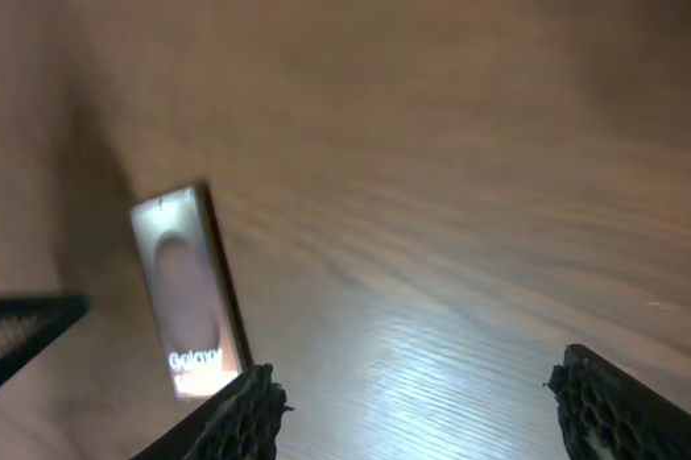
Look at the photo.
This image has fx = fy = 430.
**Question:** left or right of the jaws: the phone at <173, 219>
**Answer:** The phone at <173, 219>? left.

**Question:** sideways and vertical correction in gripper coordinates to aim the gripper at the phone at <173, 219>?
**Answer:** Go 0.18 m left and 0.06 m down.

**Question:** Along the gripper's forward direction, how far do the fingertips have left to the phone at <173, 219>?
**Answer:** 0.24 m forward.

